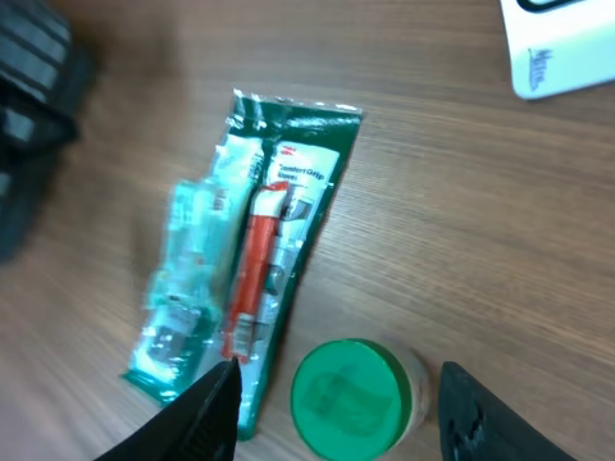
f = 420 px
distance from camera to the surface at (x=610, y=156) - 26.4 centimeters
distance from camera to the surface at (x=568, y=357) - 24.8 centimeters
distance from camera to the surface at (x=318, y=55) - 40.6 centimeters
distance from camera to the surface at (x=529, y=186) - 28.4 centimeters
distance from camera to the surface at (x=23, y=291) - 52.7 centimeters
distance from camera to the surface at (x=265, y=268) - 34.8 centimeters
